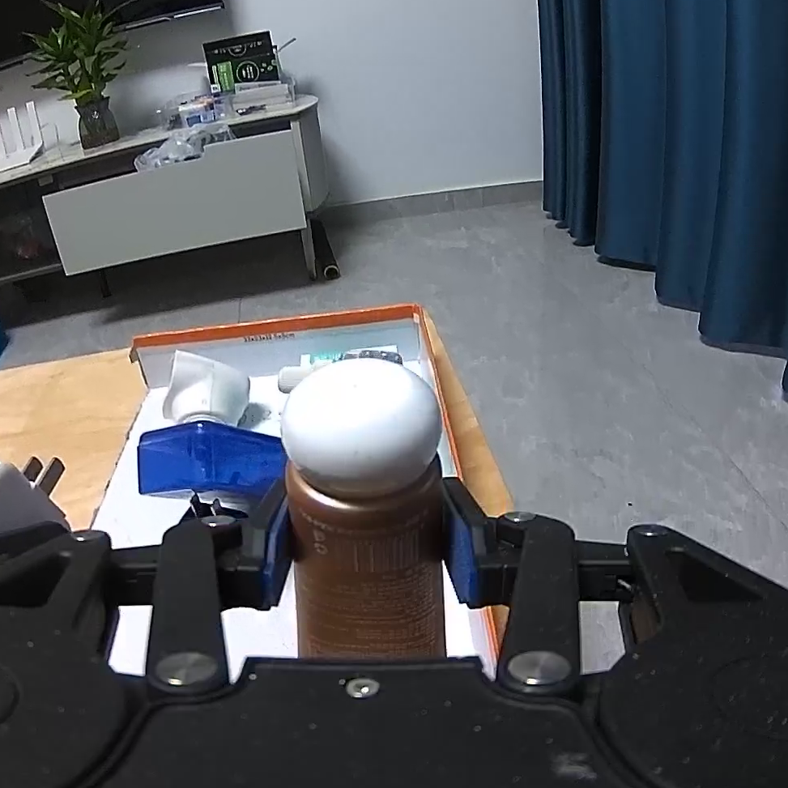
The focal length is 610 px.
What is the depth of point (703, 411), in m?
0.944
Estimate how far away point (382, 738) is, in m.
0.048
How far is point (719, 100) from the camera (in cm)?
98.0
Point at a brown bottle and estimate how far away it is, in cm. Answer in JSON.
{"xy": [368, 574], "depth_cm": 11.3}
